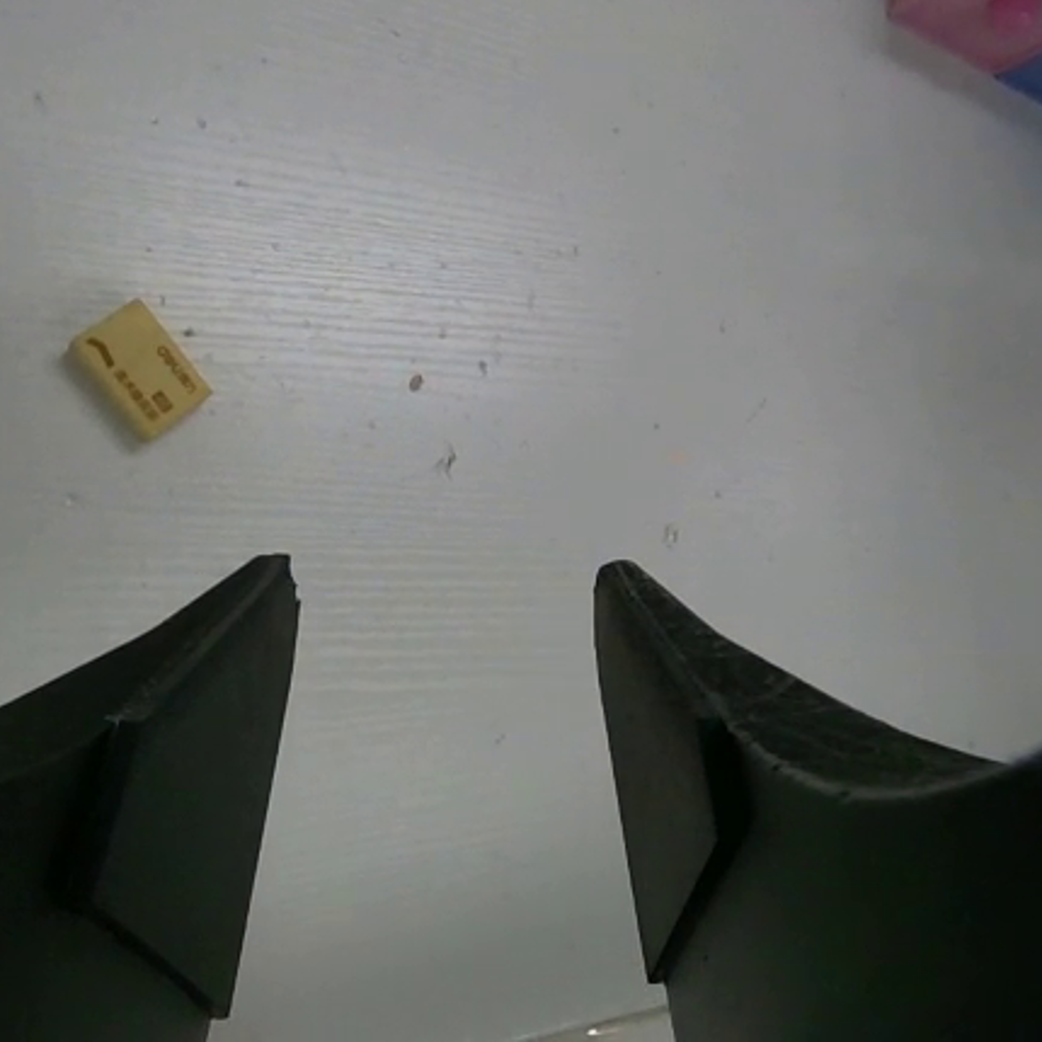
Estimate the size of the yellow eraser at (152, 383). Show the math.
Physical span ≈ 3.2 cm
Endpoints: (102, 322), (180, 417)
Span in pixels = √((180 - 102)² + (417 - 322)²) = 123 px
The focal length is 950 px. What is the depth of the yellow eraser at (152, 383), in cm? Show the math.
Distance = focal length · physical span / span in pixels = 950 · 3.2 / 123 = 24.7 cm
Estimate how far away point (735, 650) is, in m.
0.103
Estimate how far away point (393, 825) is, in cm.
28.0
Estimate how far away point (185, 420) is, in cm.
26.4
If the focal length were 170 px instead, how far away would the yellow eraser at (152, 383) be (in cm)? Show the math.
Distance = focal length · physical span / span in pixels = 170 · 3.2 / 123 = 4.4 cm
